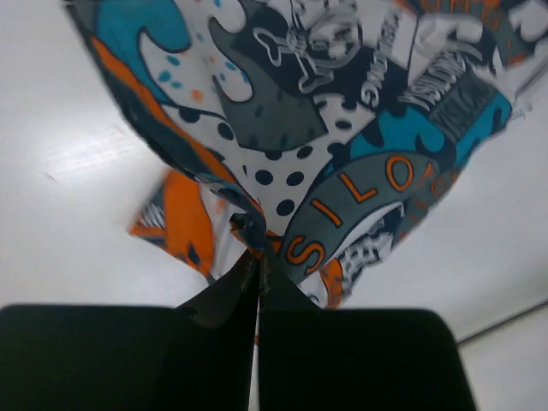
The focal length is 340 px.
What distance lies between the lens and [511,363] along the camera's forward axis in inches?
21.65

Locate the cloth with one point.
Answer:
[342, 128]

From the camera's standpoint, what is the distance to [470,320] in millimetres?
507

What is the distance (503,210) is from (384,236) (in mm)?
183

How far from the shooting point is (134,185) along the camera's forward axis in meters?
0.336

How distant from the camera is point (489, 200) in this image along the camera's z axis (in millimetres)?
451

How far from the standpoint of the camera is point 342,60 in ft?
1.029

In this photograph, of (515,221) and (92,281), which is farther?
(515,221)

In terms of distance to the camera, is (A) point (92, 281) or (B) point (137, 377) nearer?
(B) point (137, 377)

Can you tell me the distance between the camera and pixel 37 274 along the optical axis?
0.338m

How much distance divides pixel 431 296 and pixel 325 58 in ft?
1.168

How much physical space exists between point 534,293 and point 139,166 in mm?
600

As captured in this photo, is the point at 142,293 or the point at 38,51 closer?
the point at 38,51

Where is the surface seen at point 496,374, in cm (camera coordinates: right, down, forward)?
(36.3, 27.2, 54.9)

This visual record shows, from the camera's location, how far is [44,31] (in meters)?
0.283

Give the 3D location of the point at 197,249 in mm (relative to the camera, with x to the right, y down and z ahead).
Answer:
(-84, 45, 369)

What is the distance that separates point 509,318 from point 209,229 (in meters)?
0.493

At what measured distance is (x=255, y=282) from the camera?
0.335ft
